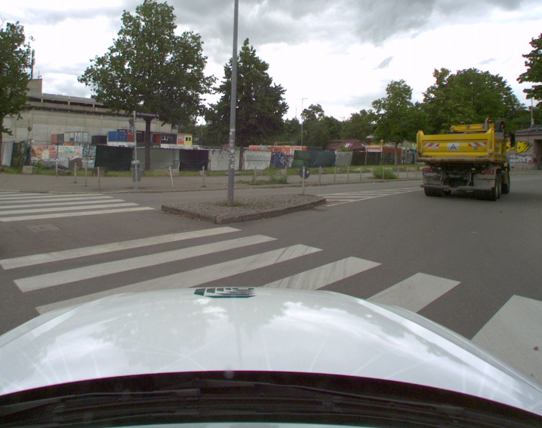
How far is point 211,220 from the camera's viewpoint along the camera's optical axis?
8.46 meters

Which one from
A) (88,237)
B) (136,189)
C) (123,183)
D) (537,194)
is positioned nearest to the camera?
(88,237)

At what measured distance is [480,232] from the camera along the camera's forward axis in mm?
8697

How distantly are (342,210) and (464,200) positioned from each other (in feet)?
21.4

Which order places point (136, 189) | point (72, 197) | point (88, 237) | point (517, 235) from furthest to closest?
point (136, 189), point (72, 197), point (517, 235), point (88, 237)

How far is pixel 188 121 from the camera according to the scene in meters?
21.7

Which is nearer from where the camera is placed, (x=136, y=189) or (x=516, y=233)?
(x=516, y=233)

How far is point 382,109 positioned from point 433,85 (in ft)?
34.6

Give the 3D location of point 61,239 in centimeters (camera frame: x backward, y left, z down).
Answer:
(-633, 383, 47)

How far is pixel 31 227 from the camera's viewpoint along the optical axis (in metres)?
7.14

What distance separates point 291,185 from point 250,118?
8.80 m

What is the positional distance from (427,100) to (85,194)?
47296 millimetres

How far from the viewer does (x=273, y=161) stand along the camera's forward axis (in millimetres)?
35879

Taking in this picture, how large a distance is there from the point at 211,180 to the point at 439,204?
11.0 m

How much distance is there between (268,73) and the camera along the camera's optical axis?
92.8 feet

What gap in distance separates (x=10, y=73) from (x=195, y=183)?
14525mm

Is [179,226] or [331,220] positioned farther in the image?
[331,220]

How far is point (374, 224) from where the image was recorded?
904cm

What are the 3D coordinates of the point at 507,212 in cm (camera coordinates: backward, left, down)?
(-1211, -682, -15)

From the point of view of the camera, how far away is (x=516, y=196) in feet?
58.9

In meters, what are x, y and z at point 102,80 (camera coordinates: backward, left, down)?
(-18.78, 9.65, -7.36)

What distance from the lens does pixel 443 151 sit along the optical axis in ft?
49.3
